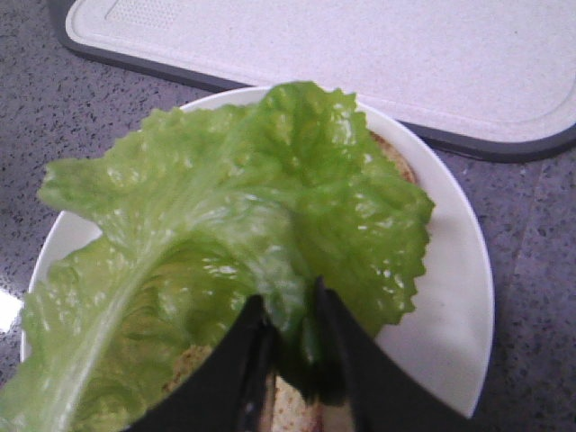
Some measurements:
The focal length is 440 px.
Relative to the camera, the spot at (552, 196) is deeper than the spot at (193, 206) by 61 mm.
